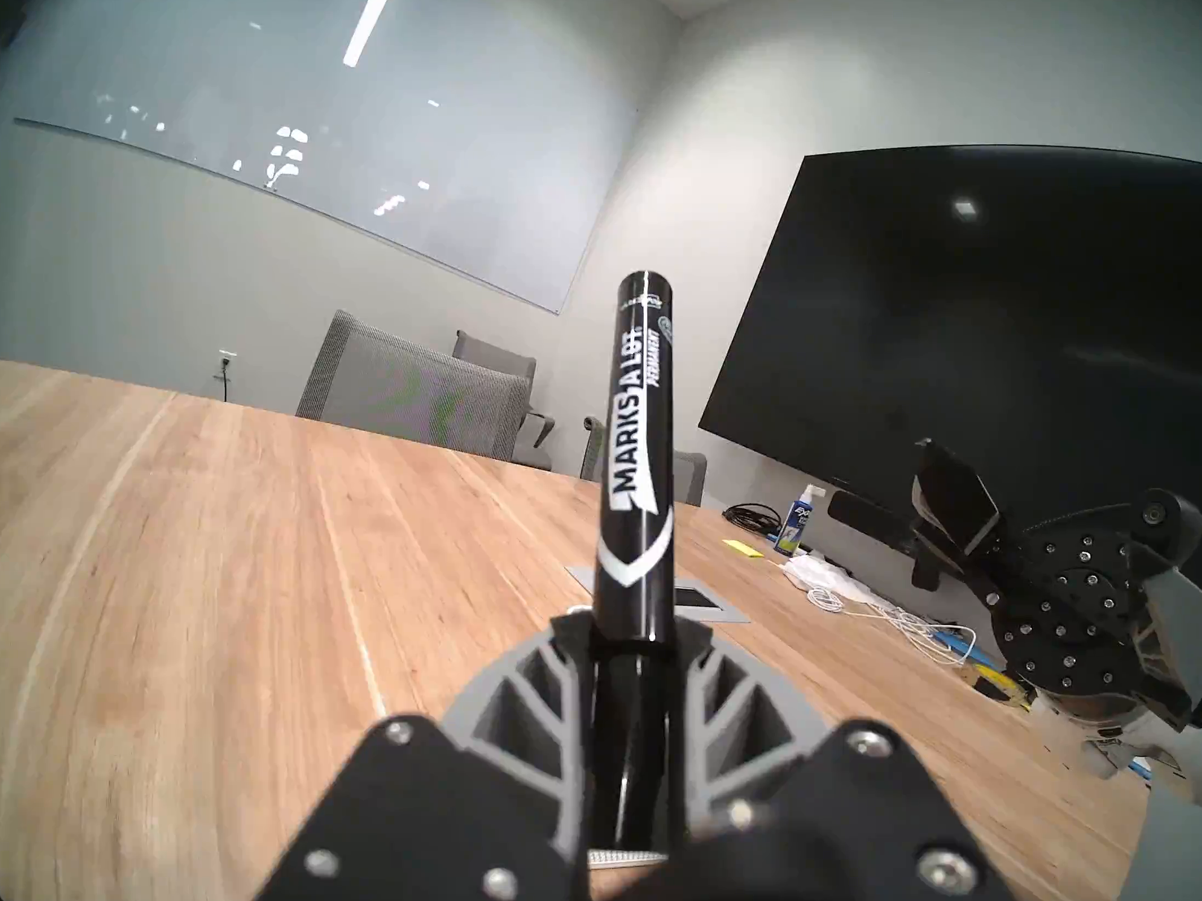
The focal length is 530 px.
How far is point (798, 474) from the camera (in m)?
1.584
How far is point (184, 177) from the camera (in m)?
1.712
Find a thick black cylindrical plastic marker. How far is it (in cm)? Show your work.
Position in the image: (631, 603)
Endpoints: (597, 559), (673, 561)
Span in the image = √((673 − 597)² + (561 − 559)²) = 76 px
Real span ≈ 1.8 cm
Distance = focal length × real span / span in the image = 530 × 1.8 / 76 = 12.6 cm
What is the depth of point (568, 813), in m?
0.067
